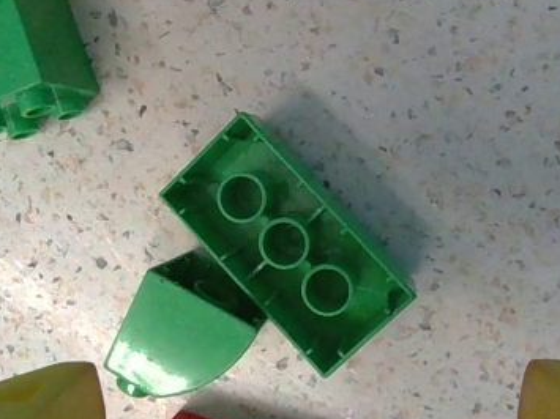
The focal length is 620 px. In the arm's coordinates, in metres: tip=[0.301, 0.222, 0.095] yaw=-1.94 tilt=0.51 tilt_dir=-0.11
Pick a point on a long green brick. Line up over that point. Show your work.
Long green brick: pixel (287, 246)
Where the gripper would land: (345, 307)
Error right in the image ≈ -0.015 m
Error up in the image ≈ 0.014 m
Image right, in the arm's axes = (cos(yaw), sin(yaw)) = (cos(-1.94), sin(-1.94)) = (-0.361, -0.933)
Image up, in the arm's axes = (-sin(yaw), cos(yaw)) = (0.933, -0.361)
Move = error right * image right + error up * image up = -0.015 * (-0.361, -0.933) + 0.014 * (0.933, -0.361) = (0.018, 0.009) m
Goal = tip + move = (0.301, 0.222) + (0.018, 0.009) = (0.319, 0.231) m
Length of the move = sqrt(0.018^2 + 0.009^2) = 0.02012 m
Lined up before the move (within 0.02 m)? 0.02012 >= 0.02, so no
